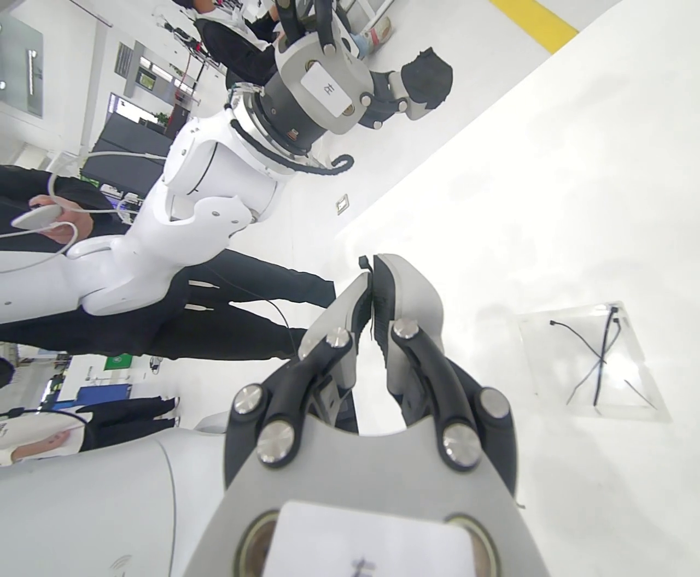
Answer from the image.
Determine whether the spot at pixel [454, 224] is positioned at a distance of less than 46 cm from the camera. Yes.
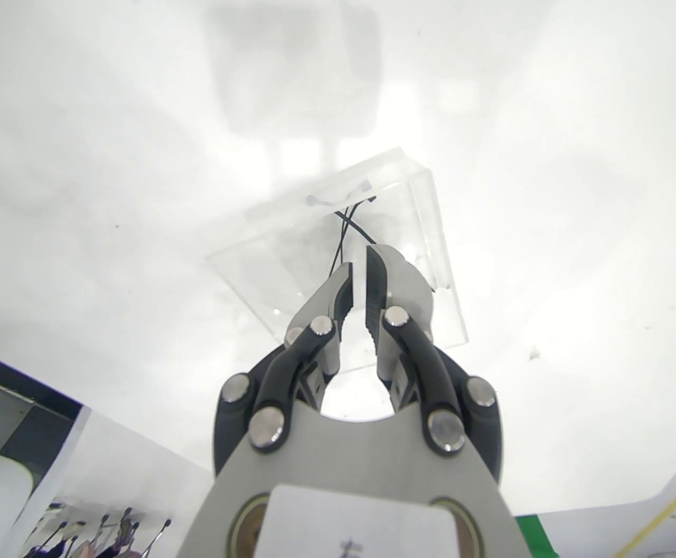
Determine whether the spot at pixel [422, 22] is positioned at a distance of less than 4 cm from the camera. No.
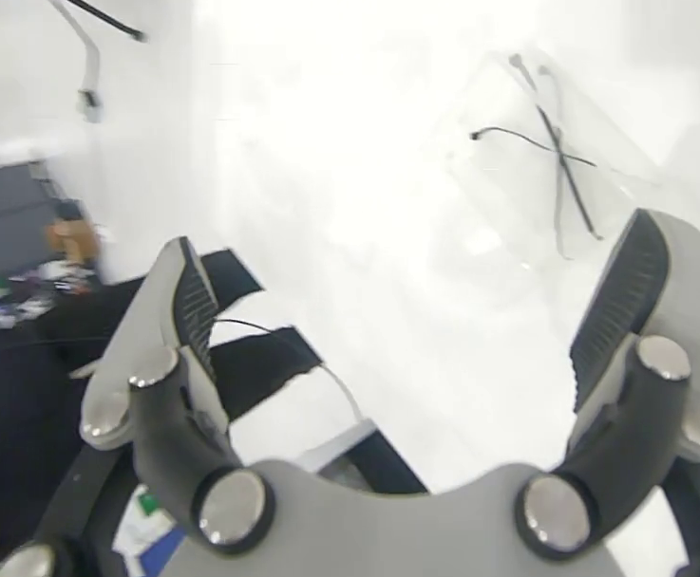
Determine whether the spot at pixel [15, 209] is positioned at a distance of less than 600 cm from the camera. Yes.
